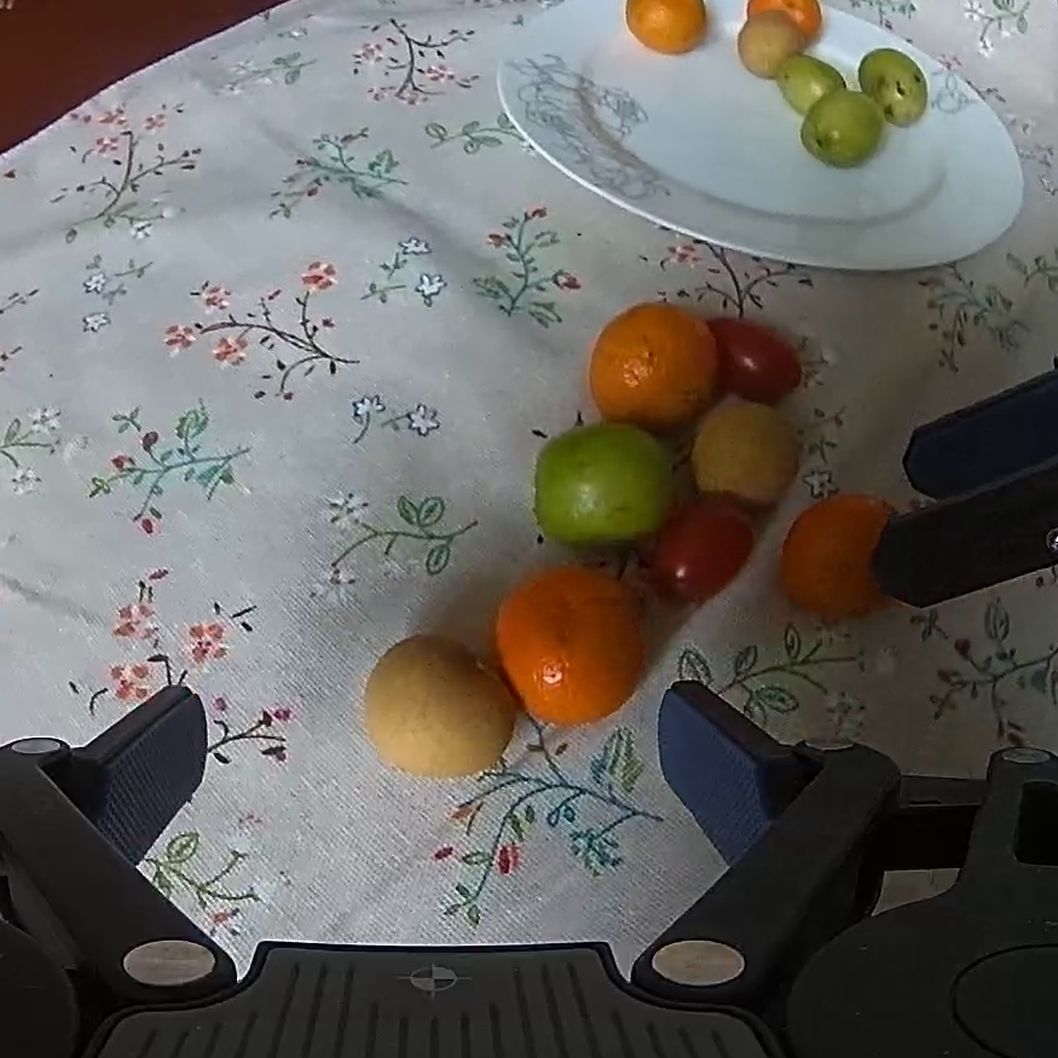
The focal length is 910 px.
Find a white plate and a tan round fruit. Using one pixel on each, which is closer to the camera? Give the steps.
White plate: pixel (686, 140), depth ≈ 29.9 cm
Tan round fruit: pixel (437, 713), depth ≈ 16.5 cm
Compare the depths: 16.5 < 29.9
Closer to the camera: tan round fruit
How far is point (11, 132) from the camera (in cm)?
30.9
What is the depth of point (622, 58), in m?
0.332
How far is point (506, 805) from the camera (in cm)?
17.3
